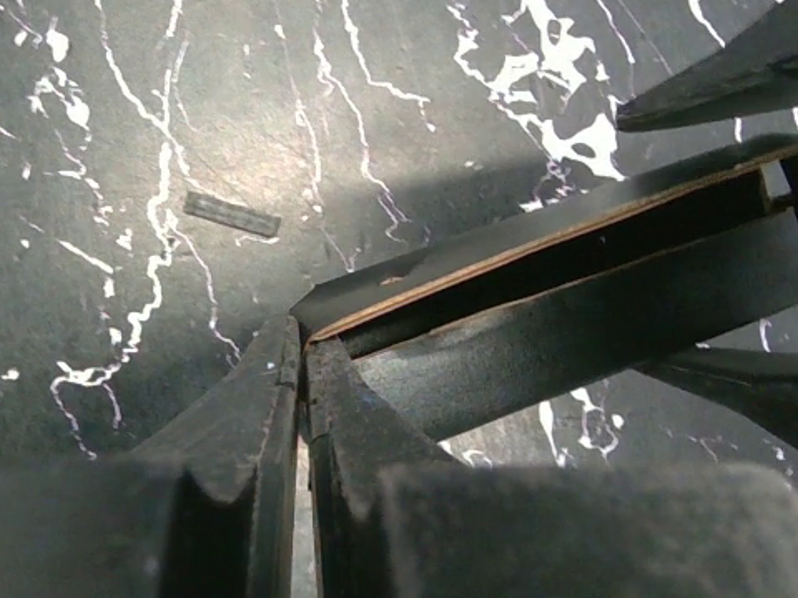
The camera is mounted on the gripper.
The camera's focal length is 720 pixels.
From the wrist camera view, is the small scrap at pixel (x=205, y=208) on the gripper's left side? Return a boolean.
True
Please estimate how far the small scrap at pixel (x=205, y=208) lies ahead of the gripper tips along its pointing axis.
Roughly 0.073 metres
